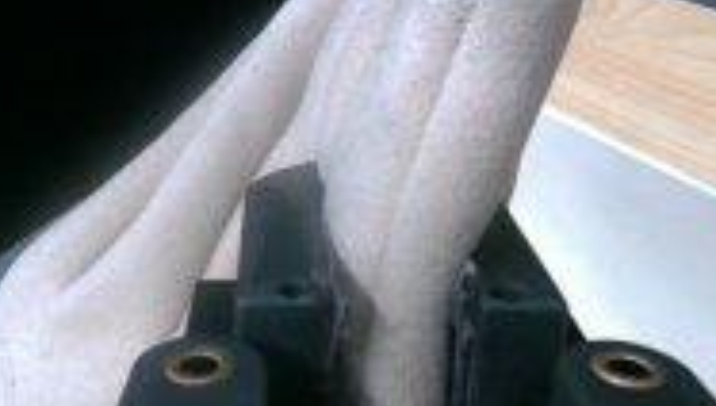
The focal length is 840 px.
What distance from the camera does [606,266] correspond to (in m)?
0.275

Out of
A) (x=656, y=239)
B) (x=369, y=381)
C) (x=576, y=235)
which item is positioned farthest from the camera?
(x=576, y=235)

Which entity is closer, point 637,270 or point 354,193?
point 354,193

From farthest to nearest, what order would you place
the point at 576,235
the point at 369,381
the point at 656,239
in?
the point at 576,235 → the point at 656,239 → the point at 369,381

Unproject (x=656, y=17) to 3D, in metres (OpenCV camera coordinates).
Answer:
(0.164, -0.103, 0.477)

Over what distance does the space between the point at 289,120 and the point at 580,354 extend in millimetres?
57

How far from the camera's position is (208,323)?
0.085 meters

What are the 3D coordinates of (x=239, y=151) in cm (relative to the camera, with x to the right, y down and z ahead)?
(-1.8, -0.8, 12.1)

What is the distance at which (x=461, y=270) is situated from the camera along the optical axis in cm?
8.7

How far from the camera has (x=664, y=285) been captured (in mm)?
253

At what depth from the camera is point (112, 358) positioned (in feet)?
0.375

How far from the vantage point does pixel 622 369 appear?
7.5 centimetres

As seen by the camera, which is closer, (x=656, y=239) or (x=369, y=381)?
(x=369, y=381)

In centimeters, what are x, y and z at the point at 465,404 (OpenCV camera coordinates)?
(1.0, 1.9, 8.2)

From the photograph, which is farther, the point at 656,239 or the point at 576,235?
the point at 576,235

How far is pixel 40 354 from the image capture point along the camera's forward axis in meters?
0.122

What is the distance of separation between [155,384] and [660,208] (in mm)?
188

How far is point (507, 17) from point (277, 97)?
0.141 ft

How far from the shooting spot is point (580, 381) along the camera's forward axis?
0.234 feet

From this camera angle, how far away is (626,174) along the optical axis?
23.1 centimetres

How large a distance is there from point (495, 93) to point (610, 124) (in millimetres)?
365

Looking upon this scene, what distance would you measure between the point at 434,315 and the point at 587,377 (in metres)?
0.018
